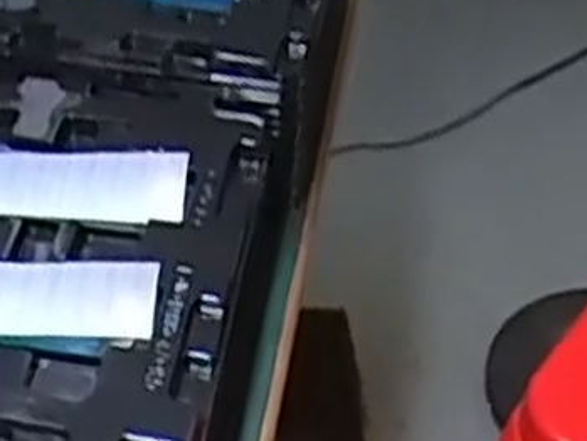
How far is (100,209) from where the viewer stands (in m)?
0.511

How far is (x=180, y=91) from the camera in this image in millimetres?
568

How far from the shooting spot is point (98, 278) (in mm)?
472

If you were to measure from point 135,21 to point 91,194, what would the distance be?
9.9 cm

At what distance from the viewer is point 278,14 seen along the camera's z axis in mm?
587

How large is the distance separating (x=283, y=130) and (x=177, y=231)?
93 millimetres

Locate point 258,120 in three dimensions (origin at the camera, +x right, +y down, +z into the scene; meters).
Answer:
(-0.017, -0.046, 0.564)

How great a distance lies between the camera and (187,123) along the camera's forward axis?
550 millimetres

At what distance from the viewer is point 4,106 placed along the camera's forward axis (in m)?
0.546

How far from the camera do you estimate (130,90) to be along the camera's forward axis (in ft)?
1.855

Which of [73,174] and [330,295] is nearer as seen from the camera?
[73,174]

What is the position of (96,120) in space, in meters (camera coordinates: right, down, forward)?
(-0.090, -0.046, 0.551)

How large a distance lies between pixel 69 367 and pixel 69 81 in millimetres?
176

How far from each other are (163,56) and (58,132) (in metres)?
0.062

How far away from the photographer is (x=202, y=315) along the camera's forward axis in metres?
0.468

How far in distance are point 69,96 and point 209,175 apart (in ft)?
0.272

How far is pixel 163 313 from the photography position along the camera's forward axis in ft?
1.509

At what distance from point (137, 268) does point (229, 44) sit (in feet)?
0.456

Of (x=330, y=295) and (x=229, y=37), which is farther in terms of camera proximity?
(x=330, y=295)

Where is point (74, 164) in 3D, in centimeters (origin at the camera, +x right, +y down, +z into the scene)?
(-9.5, -2.5, 52.2)
